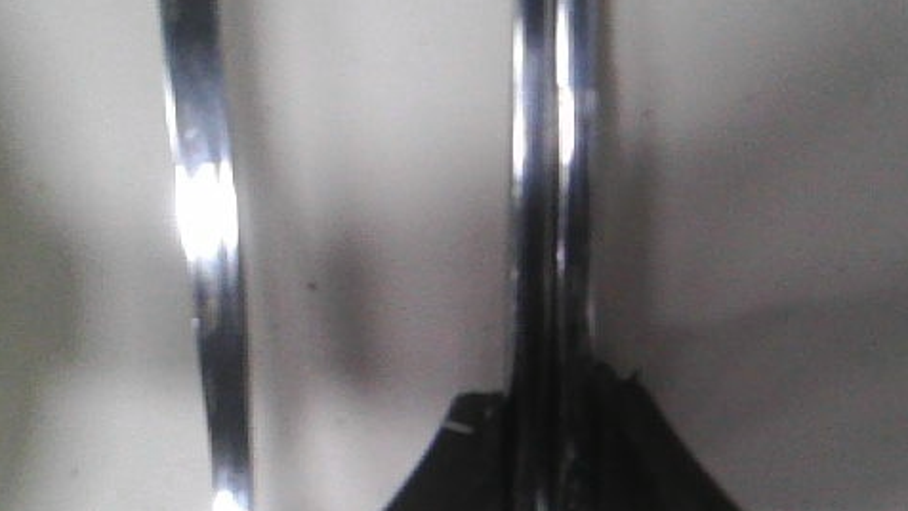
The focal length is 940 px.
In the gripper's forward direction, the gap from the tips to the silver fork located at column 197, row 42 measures 0.5in.
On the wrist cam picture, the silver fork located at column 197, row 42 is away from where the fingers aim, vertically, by 2.0in up.
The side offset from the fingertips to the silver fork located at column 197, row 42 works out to 1.7in to the left.
